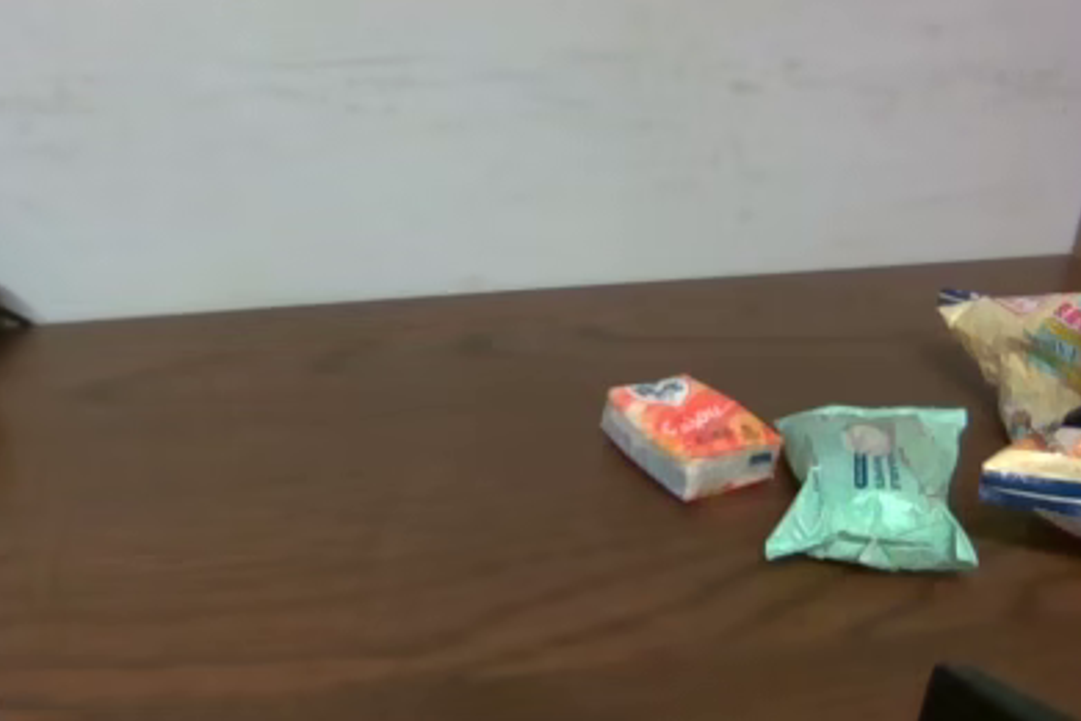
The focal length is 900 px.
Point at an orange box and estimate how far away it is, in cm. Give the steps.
Position in the image: (678, 424)
Edges: (618, 387), (754, 482)
Span in the image = sqrt((754 - 618)^2 + (482 - 387)^2) = 166 px
True span ≈ 8.1 cm
Distance = focal length * true span / span in the image = 900 * 8.1 / 166 = 43.9 cm
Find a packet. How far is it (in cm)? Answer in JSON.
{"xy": [875, 457], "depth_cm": 38.1}
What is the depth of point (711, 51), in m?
0.565
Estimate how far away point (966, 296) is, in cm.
47.4
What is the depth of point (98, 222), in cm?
55.6
